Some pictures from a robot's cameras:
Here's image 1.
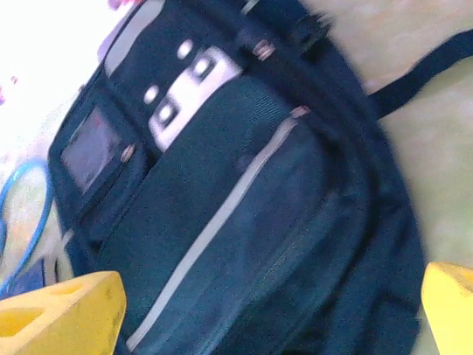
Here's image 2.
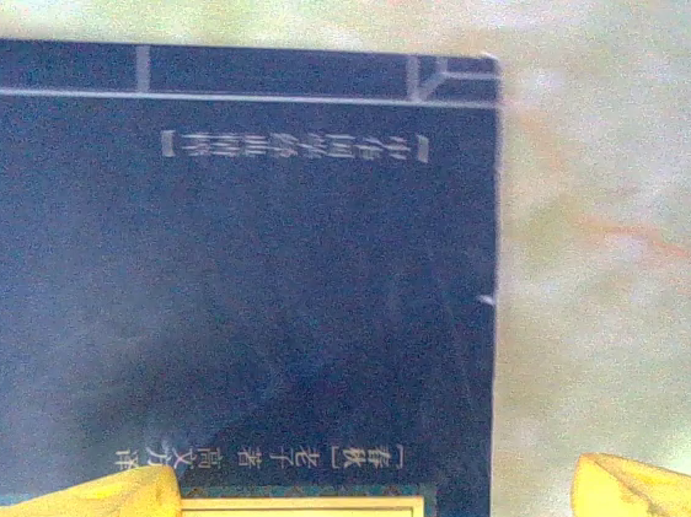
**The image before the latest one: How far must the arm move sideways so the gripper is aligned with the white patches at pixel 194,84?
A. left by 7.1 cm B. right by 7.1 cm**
A. left by 7.1 cm

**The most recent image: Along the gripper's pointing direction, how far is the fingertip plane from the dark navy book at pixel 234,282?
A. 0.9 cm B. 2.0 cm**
B. 2.0 cm

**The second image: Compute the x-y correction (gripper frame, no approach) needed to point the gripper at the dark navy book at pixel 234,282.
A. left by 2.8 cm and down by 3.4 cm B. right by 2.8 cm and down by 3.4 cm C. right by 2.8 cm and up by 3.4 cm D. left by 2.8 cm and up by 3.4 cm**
D. left by 2.8 cm and up by 3.4 cm

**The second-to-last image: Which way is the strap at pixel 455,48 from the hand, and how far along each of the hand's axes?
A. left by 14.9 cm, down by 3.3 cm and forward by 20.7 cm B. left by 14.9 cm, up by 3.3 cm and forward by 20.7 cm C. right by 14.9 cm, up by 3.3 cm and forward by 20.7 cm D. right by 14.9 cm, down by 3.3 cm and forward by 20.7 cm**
C. right by 14.9 cm, up by 3.3 cm and forward by 20.7 cm

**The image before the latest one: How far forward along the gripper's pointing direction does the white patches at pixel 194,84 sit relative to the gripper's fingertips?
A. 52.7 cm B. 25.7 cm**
B. 25.7 cm

